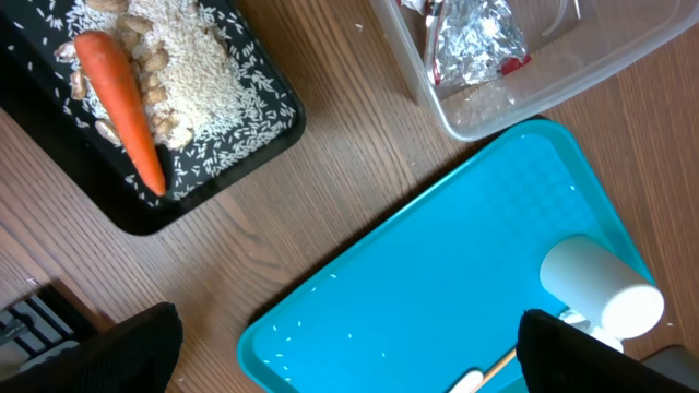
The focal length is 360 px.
### Which image direction, right or left, takes a centred tool toward the white cup?
right

### Project the centers of the foil wrapper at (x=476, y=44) and the white cup onto the image's horizontal axis. Which end of the resulting interval, left or right, comes from the white cup?
right

### If this image were projected onto a see-through screen, is the foil wrapper on the right or left for viewers behind the screen?
left

### Taking x to grow rightward, would the offset dx = x_object - x_centre for the carrot be positive or negative?
negative

### With pixel x increasing to the right, is the carrot's x-coordinate minus the image centre's x negative or positive?
negative

